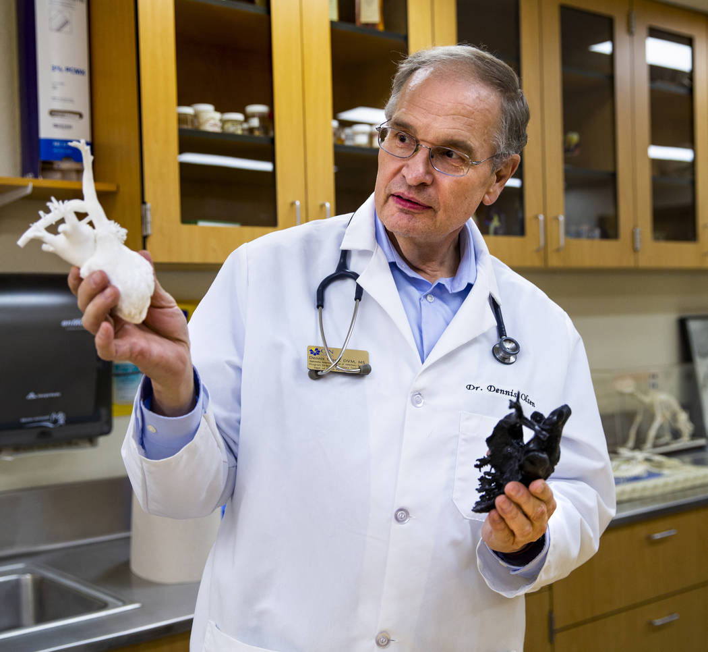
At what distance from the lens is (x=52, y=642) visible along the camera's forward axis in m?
1.29

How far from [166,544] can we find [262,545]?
0.64m

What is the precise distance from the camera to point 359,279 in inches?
45.8

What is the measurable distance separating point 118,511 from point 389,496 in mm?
1126

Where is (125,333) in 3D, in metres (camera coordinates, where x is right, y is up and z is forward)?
(-0.25, -0.01, 0.78)

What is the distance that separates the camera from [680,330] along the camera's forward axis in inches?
126

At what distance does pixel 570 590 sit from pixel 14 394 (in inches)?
61.6

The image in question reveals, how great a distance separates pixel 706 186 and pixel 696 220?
152 mm

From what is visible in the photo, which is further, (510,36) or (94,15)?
(510,36)

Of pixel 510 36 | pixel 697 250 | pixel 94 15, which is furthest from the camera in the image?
pixel 697 250

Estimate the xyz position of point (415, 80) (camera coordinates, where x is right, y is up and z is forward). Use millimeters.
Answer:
(101, 401, 1182)

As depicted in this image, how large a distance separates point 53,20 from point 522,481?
1428mm

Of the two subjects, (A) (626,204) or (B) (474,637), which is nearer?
(B) (474,637)

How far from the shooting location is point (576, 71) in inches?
95.2

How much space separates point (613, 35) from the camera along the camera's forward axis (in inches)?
99.0

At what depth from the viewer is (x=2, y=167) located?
178 centimetres

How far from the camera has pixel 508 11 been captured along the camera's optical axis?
2.25 metres

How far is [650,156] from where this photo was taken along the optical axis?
263 centimetres

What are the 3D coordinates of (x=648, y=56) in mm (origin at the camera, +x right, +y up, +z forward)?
(1070, 979, 2623)

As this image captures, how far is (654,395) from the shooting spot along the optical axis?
9.04ft

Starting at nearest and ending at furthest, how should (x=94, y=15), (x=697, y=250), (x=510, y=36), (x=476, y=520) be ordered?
(x=476, y=520) → (x=94, y=15) → (x=510, y=36) → (x=697, y=250)

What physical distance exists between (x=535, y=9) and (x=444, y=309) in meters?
1.51

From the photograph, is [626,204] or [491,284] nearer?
[491,284]
